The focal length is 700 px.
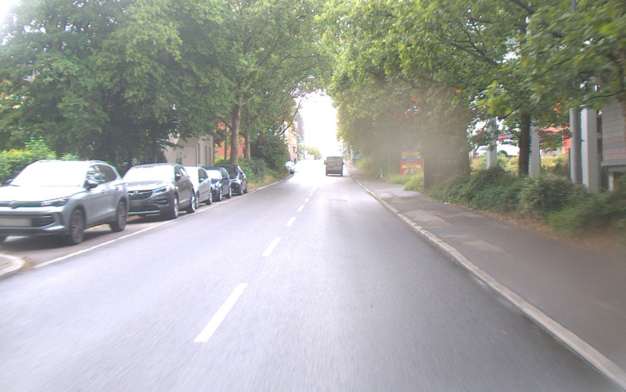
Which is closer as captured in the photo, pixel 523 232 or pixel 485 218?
pixel 523 232

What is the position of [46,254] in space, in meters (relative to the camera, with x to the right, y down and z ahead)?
(-4.87, 1.00, 13.11)

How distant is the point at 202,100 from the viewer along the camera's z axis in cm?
3835

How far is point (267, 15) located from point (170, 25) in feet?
20.5

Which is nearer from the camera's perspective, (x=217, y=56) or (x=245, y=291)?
(x=245, y=291)

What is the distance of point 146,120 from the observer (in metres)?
38.7

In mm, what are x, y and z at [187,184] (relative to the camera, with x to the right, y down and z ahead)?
(-3921, -354, 22055)

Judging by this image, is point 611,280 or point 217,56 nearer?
point 611,280

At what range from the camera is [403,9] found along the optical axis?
17.4 meters

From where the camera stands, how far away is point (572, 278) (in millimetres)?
9010

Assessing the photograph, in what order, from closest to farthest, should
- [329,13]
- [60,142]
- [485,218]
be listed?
[485,218] < [329,13] < [60,142]

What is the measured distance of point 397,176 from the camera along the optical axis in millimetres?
54618

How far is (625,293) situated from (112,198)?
472 inches

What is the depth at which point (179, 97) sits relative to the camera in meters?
37.8

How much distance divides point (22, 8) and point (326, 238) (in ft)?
99.1

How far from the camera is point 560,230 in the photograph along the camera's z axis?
1387 cm

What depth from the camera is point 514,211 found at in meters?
18.4

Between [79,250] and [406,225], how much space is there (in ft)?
28.8

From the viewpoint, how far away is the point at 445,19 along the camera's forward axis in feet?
58.0

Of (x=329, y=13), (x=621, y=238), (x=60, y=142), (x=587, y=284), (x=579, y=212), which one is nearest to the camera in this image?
(x=587, y=284)

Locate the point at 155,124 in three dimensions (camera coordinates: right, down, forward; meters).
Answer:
(-9.25, -4.01, 41.48)

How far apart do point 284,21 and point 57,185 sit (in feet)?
96.8

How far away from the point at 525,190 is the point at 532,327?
10.1 meters
